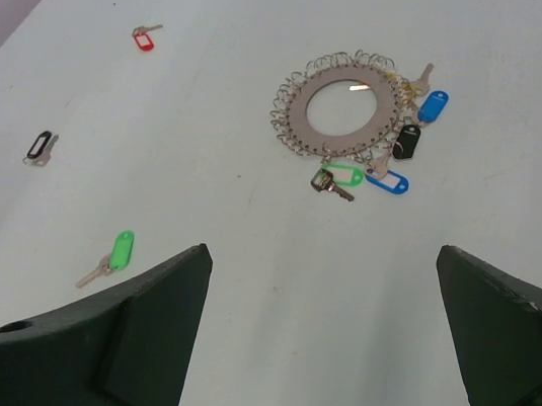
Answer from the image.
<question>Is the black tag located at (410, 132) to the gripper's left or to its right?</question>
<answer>right</answer>
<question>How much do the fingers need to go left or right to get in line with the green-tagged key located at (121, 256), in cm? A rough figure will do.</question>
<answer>left by 23</answer>
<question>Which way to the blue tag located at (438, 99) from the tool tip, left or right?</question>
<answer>right</answer>
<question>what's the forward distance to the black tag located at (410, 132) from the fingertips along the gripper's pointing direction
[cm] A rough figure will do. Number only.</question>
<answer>25</answer>
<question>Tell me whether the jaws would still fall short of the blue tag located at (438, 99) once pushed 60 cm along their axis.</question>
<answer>No.</answer>
